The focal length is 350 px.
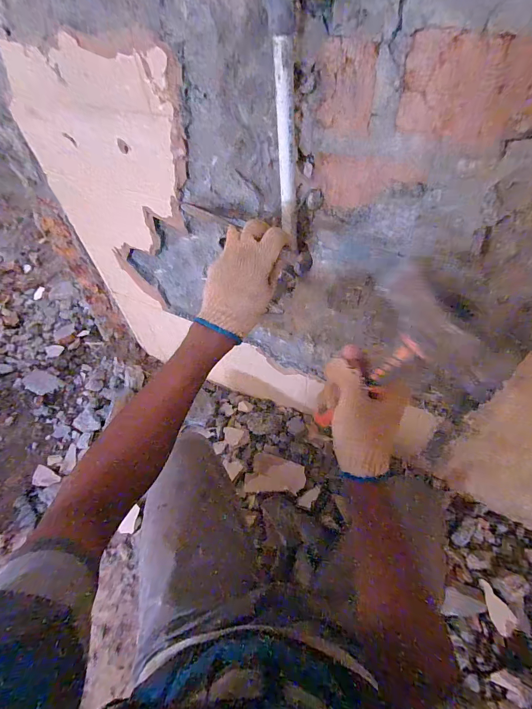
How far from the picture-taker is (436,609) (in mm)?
725

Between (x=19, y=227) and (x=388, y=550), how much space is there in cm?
203.8

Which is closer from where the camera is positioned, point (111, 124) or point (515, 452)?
point (111, 124)

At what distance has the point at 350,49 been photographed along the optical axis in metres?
0.380

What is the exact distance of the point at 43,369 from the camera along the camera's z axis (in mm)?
1146

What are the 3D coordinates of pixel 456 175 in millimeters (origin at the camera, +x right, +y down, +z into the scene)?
(208, -196, 380)

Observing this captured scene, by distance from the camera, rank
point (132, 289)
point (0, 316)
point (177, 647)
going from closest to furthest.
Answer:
point (177, 647) → point (132, 289) → point (0, 316)

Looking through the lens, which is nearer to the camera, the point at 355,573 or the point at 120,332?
the point at 355,573

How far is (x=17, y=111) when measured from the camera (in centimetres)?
60.3

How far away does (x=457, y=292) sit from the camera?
1.563ft

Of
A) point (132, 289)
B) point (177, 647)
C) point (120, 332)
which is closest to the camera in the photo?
point (177, 647)

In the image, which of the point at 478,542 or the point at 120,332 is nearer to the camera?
the point at 478,542

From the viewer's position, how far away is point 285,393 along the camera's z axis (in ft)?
3.251

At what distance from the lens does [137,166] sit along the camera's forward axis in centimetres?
57.3

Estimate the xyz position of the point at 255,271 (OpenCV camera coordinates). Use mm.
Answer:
(-13, -99, 416)

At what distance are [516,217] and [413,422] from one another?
58.3 cm

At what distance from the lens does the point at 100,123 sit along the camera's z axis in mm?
541

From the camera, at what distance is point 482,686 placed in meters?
0.672

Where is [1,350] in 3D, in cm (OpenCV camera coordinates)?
(-91.7, -1.5, 120.8)

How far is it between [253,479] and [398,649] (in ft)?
1.427

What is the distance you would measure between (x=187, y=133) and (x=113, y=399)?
836 millimetres

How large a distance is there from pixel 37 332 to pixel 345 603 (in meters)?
1.261

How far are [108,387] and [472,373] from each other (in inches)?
39.31
